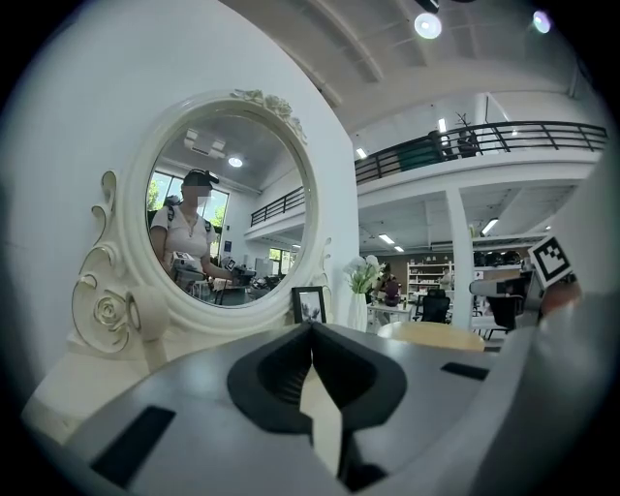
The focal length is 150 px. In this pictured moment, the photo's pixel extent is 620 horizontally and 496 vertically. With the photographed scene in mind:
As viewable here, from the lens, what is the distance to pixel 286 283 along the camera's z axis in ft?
1.306

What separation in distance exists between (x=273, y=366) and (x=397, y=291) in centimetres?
311.4

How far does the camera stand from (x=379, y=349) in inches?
2.48

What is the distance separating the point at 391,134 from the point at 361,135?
84.0 centimetres

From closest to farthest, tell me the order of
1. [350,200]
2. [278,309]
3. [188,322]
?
[188,322], [278,309], [350,200]

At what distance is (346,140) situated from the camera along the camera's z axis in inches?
35.28

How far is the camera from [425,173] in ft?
6.420

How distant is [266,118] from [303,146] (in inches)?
6.36

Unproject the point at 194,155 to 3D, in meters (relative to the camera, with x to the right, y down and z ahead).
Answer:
(-0.275, -0.228, 0.263)

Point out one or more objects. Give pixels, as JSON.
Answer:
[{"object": "mirror", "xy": [229, 208]}]

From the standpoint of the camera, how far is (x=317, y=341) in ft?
0.307

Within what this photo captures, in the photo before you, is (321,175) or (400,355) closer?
(400,355)

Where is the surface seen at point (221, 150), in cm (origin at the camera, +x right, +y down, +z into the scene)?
(-23.5, -26.9, 31.6)

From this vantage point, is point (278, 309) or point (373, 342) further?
point (278, 309)

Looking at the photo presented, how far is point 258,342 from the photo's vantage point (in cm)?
7.4

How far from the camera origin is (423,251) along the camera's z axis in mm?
4813

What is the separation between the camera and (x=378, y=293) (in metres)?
3.039

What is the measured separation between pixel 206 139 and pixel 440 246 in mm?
6681
